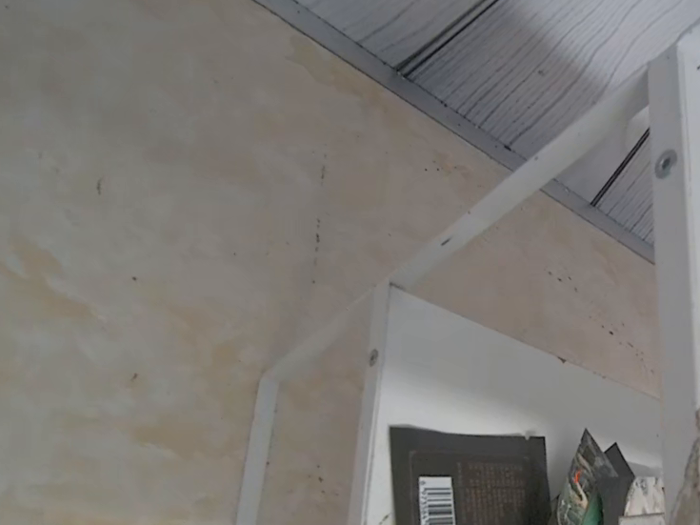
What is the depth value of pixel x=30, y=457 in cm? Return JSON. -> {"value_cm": 38.3}
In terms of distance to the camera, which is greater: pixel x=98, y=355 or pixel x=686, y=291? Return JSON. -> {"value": "pixel x=98, y=355"}
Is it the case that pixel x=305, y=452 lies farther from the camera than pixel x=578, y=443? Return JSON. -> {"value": true}
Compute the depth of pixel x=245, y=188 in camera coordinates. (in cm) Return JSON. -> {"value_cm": 49.7}
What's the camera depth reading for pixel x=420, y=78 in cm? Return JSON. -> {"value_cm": 57.6}
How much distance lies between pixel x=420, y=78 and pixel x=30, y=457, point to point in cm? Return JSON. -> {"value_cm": 37.2}
